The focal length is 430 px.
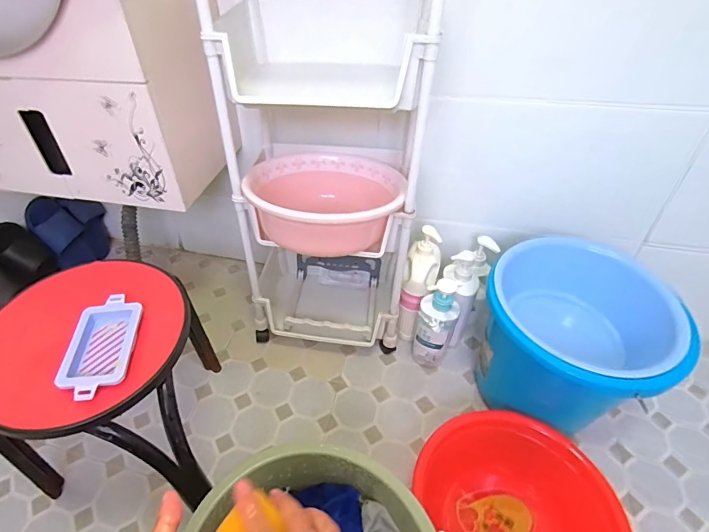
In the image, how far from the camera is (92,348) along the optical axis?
540 mm

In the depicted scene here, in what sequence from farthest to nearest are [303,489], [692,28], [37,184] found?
1. [37,184]
2. [692,28]
3. [303,489]

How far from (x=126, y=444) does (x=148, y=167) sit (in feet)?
1.59

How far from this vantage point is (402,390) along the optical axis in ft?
3.25

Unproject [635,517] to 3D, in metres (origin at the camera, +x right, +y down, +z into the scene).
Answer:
(0.510, 0.461, 0.832)

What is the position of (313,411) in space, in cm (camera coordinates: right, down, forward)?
(-9.4, 32.1, 93.6)

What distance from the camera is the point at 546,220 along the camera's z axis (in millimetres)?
995

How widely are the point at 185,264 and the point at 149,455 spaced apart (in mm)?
804

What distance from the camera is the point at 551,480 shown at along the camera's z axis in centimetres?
80.3

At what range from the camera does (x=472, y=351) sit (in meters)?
1.08

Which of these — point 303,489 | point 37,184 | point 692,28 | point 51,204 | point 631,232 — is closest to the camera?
point 303,489

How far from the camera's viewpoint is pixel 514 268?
897mm

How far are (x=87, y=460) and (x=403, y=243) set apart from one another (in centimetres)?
77.9

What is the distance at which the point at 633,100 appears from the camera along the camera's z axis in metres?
0.82

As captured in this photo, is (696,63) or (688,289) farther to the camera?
(688,289)

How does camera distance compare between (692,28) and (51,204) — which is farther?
(51,204)

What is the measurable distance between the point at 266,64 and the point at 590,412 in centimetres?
88.7

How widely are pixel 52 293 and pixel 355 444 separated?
0.63m

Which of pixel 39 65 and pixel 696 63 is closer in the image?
pixel 39 65

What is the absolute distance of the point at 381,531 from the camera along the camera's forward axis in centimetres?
60.1

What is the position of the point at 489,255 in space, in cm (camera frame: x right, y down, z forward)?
(30.1, -2.4, 100.3)

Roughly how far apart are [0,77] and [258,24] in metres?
0.46

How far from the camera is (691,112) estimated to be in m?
0.80
